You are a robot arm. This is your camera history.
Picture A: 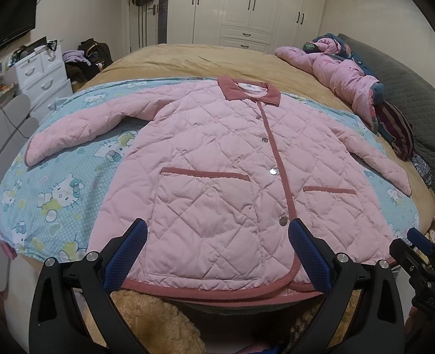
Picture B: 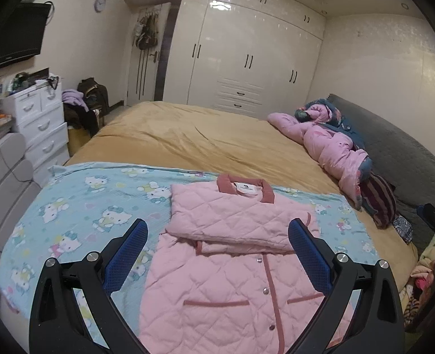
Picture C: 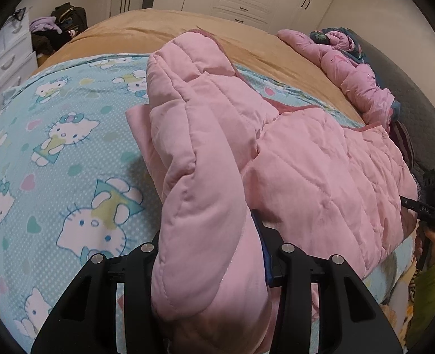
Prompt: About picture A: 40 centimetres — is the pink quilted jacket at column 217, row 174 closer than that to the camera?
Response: yes

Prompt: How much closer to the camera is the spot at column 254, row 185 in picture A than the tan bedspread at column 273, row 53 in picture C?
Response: 41.7 centimetres

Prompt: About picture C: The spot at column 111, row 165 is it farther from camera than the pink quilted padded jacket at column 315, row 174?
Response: yes

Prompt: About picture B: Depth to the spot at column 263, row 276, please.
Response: 38.2 centimetres

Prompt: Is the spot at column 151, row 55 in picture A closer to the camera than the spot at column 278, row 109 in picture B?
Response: yes

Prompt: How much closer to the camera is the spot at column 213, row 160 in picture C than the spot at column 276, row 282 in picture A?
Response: 10.7 centimetres

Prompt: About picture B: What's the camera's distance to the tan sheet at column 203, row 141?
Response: 101.2 centimetres

